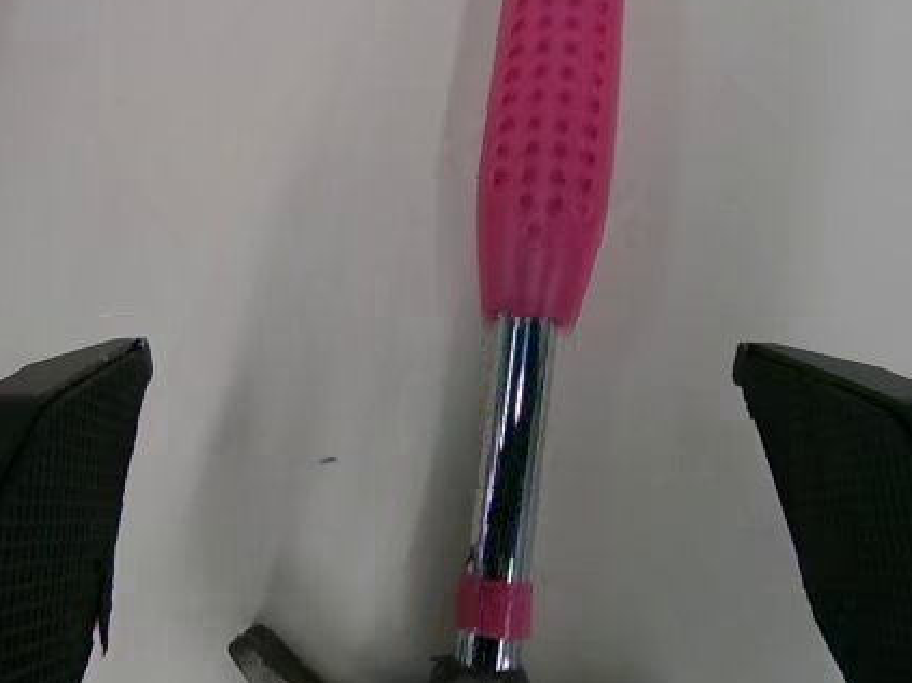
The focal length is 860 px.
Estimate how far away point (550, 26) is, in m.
0.142
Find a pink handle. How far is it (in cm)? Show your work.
Location: (555, 89)
Edge pixels: (499, 43), (619, 57)
Span in the image = √((619 - 499)² + (57 - 43)²) = 121 px
Physical span ≈ 2.0 cm
Distance from the camera = focal length × physical span / span in the image = 860 × 2.0 / 121 = 14.2 cm
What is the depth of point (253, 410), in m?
0.141
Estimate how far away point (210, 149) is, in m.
0.152
